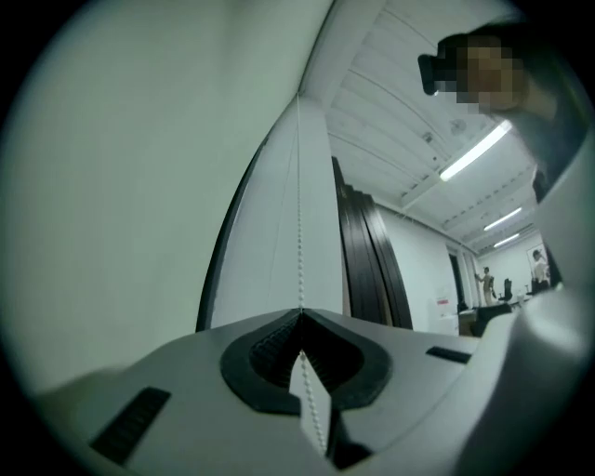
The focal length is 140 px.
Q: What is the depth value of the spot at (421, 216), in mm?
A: It's 2479 millimetres away.
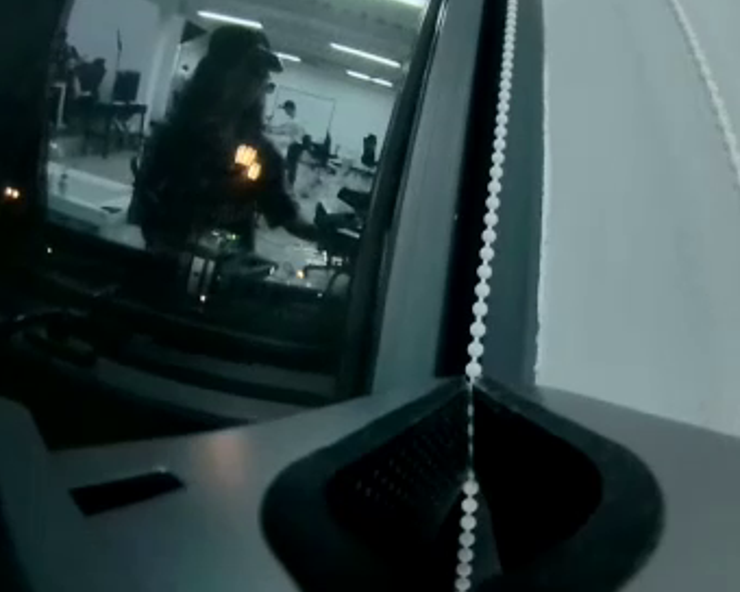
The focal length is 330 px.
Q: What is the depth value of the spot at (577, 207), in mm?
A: It's 126 millimetres away.
